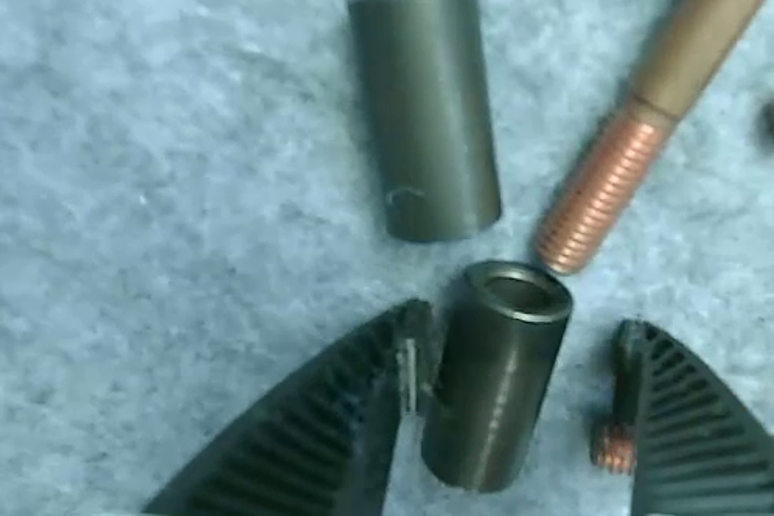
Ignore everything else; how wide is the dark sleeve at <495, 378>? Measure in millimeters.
17

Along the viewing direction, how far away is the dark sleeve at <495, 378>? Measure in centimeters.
10.7

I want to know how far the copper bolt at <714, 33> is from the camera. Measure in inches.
3.7

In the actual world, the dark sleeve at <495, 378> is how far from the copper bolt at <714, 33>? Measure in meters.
0.059

